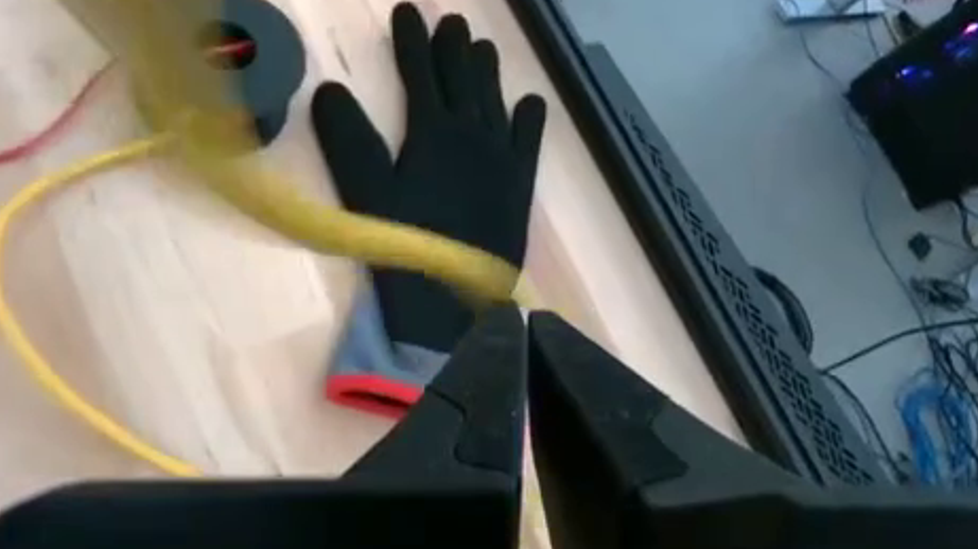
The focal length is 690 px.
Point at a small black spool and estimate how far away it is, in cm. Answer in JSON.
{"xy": [242, 24], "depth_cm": 28.7}
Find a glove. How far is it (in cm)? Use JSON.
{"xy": [455, 185], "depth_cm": 32.4}
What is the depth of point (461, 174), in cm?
32.8
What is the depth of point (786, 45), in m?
2.160
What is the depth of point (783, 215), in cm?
176.1
